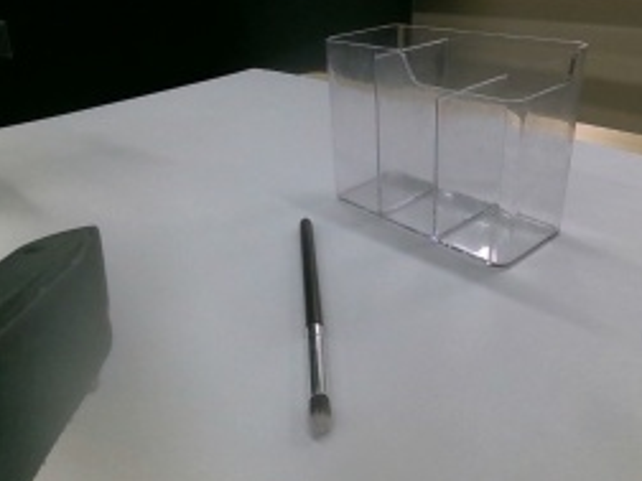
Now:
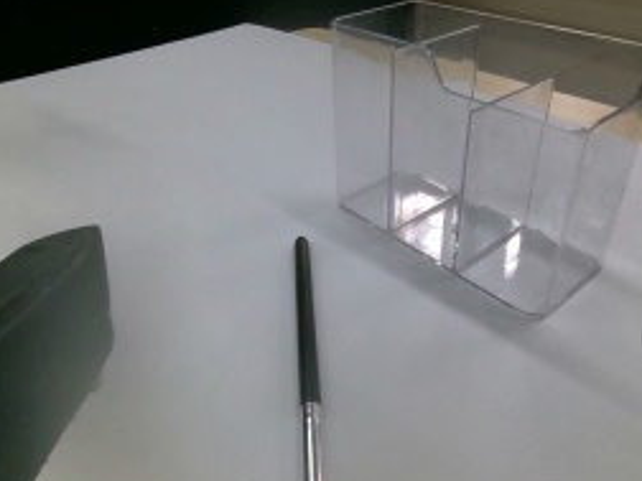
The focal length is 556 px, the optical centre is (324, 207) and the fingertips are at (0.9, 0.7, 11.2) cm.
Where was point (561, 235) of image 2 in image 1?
[522, 206]
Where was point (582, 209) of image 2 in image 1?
[535, 182]
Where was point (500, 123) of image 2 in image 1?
[460, 109]
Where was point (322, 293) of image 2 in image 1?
[324, 258]
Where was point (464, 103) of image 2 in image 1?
[432, 96]
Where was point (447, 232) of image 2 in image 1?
[428, 213]
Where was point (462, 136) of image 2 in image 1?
[433, 127]
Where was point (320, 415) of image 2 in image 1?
[324, 335]
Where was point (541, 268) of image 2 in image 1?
[506, 232]
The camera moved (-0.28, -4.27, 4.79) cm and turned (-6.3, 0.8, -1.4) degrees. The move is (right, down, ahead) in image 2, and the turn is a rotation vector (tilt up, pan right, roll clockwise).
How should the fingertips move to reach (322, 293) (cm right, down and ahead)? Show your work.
Match in image 1: (324, 258)
Lens distortion: small
Without the rotation = (324, 258) rotated by (6.3, -0.8, 1.4) degrees = (316, 197)
Disparity in y = 197 − 293 = -96 px
Pixels from centre = 197 − 207 = -10 px
Depth = (focal length × move down − pixels from centre × move ahead) ÷ disparity = (556 × (-4.27) − (-10) × 4.79) ÷ (-96) = (-2374.12 − (-47.9)) ÷ (-96) = -2326.22 ÷ (-96) = 24.2 cm
Right of the camera = (x − centre x) × depth ÷ focal length = (322 − 324) × 24.2 ÷ 556 = -0.1 cm
Down from the camera = (y − centre y) × depth ÷ focal length = (293 − 207) × 24.2 ÷ 556 = 3.7 cm
Offset = (right, down, depth) − fingertips = (-0.1, 3.7, 24.2) − (0.9, 0.7, 11.2) = (-1.0, 3.0, 13.0) cm
Would closing now pinch that exact spot? no
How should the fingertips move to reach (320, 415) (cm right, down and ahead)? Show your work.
Match in image 1: (324, 335)
Lens distortion: small
Without the rotation = (324, 335) rotated by (6.3, -0.8, 1.4) degrees = (314, 272)
Disparity in y = 272 − 415 = -143 px
Pixels from centre = 272 − 207 = 65 px
Depth = (focal length × move down − pixels from centre × move ahead) ÷ disparity = (556 × (-4.27) − 65 × 4.79) ÷ (-143) = (-2374.12 − 311.35) ÷ (-143) = -2685.47 ÷ (-143) = 18.8 cm
Right of the camera = (x − centre x) × depth ÷ focal length = (320 − 324) × 18.8 ÷ 556 = -0.1 cm
Down from the camera = (y − centre y) × depth ÷ focal length = (415 − 207) × 18.8 ÷ 556 = 7.0 cm
Offset = (right, down, depth) − fingertips = (-0.1, 7.0, 18.8) − (0.9, 0.7, 11.2) = (-1.0, 6.3, 7.6) cm
Would closing now pinch that exact spot? no
